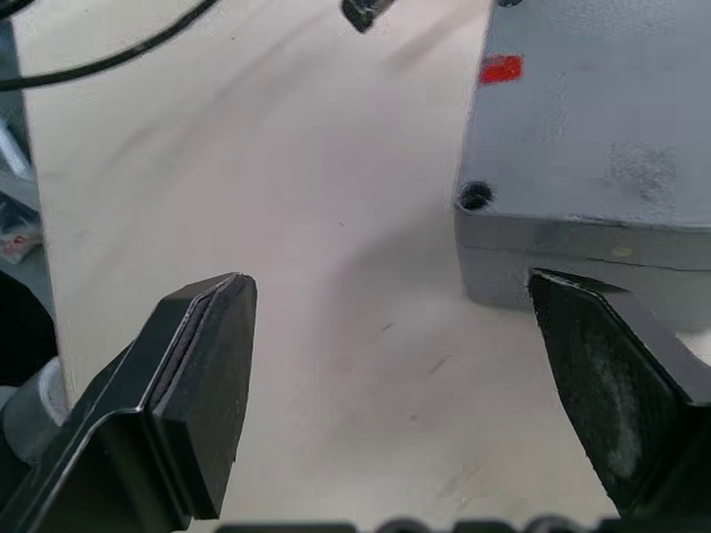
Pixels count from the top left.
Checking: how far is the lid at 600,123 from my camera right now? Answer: roughly 3.8 inches
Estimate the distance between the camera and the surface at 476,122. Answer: roughly 4.1 inches
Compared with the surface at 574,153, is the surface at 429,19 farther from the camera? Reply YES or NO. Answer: YES
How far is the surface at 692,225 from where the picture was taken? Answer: roughly 3.1 inches
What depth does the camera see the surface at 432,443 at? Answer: roughly 5.0 inches
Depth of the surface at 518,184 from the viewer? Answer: roughly 3.7 inches
